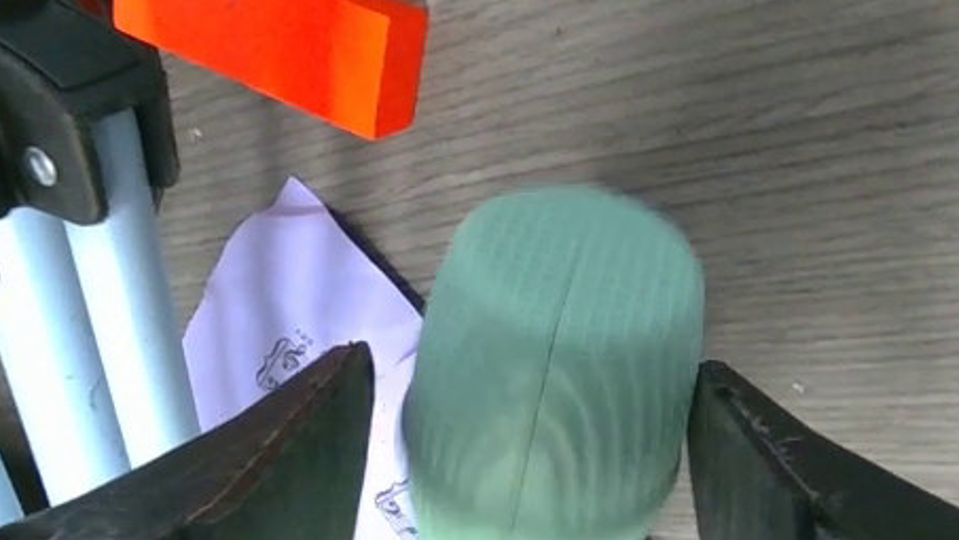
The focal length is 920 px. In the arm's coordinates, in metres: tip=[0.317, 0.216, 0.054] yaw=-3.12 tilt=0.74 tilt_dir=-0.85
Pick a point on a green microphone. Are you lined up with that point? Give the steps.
Green microphone: at (551, 378)
Where the gripper would land if lowered vertically: (524, 376)
Gap right in the image ≈ 0.015 m
Gap up in the image ≈ 0.011 m
Image right, in the arm's axes = (cos(yaw), sin(yaw)) = (cos(-3.12), sin(-3.12)) = (-1.000, -0.022)
Image up, in the arm's axes = (-sin(yaw), cos(yaw)) = (0.022, -1.000)
Move = gap right × image right + gap up × image up = 0.015 × (-1.000, -0.022) + 0.011 × (0.022, -1.000) = (-0.015, -0.011) m
Target = tip + move = (0.317, 0.216) + (-0.015, -0.011) = (0.302, 0.205) m
Length of the move = √((-0.015)² + (-0.011)²) = 0.019 m
Lined up (within 0.02 m)? 0.019 < 0.02, so yes
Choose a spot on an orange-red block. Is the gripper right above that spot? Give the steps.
Orange-red block: at (269, 22)
Where the gripper would land if lowered vertically: (524, 376)
Gap right in the image ≈ -0.072 m
Gap up in the image ≈ 0.052 m
Image right, in the arm's axes = (cos(yaw), sin(yaw)) = (cos(-3.12), sin(-3.12)) = (-1.000, -0.022)
Image up, in the arm's axes = (-sin(yaw), cos(yaw)) = (0.022, -1.000)
Move = gap right × image right + gap up × image up = -0.072 × (-1.000, -0.022) + 0.052 × (0.022, -1.000) = (0.073, -0.050) m
Target = tip + move = (0.317, 0.216) + (0.073, -0.050) = (0.390, 0.166) m
Length of the move = √(0.073² + (-0.050)²) = 0.088 m
Lined up (within 0.02 m)? 0.088 ≥ 0.02, so no
